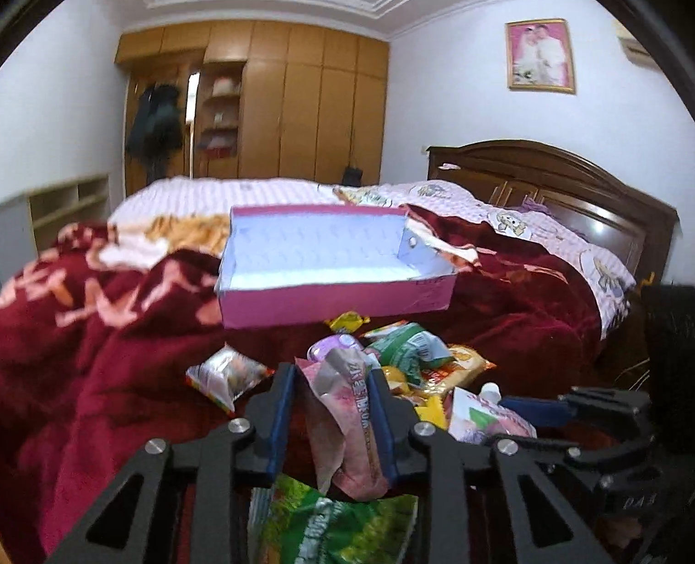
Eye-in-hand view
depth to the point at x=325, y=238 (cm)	42.7
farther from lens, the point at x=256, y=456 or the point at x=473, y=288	point at x=473, y=288
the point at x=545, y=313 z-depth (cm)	33.9
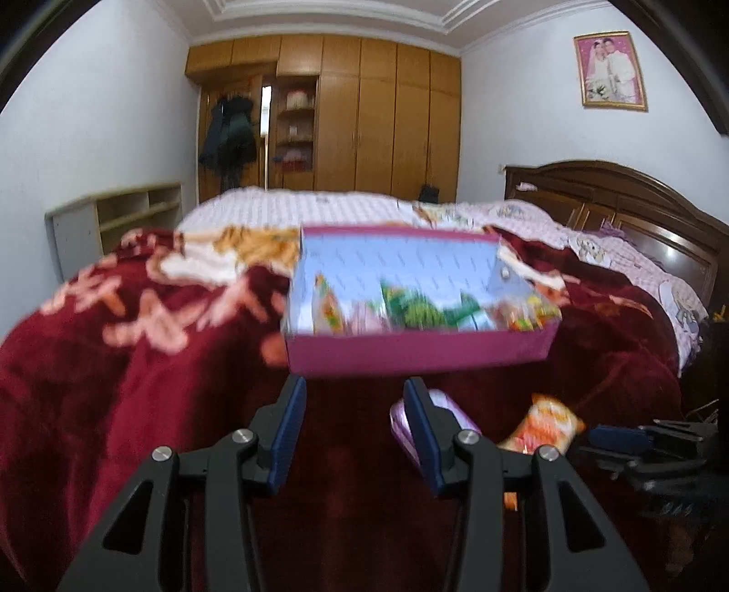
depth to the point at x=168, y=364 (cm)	18.7
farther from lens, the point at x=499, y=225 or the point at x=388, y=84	point at x=388, y=84
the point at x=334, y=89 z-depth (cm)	222.5
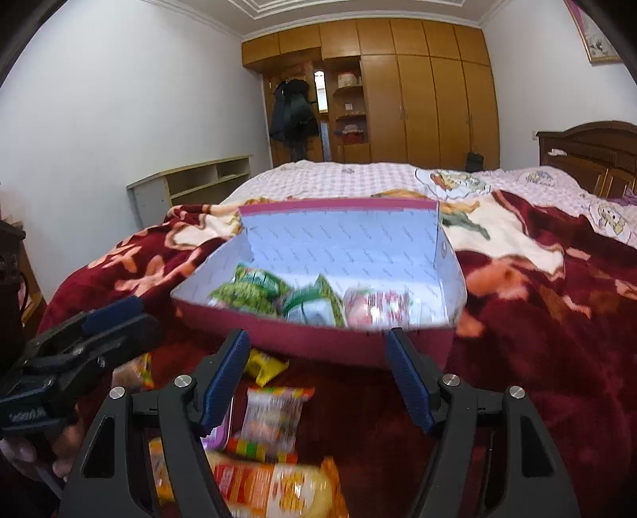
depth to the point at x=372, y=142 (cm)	259.2
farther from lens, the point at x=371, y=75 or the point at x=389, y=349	point at x=371, y=75
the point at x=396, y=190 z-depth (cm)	68.8
